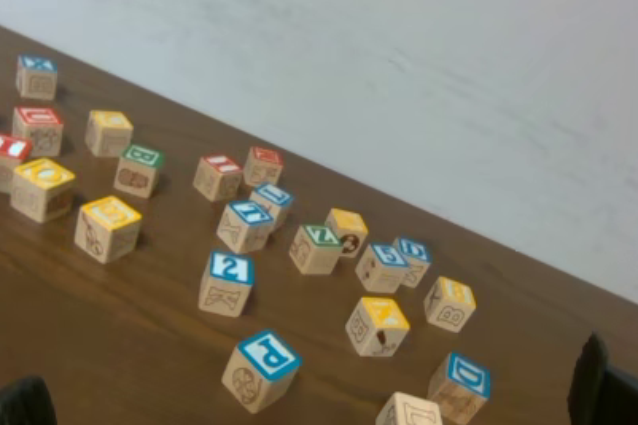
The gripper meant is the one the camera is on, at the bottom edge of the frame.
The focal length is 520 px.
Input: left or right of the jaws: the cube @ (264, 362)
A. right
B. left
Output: B.
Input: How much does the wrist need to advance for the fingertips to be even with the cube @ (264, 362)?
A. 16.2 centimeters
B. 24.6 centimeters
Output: A.
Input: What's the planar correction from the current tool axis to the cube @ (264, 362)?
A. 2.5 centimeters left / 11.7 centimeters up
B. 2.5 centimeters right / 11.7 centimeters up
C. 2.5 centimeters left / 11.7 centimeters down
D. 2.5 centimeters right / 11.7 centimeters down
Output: C.
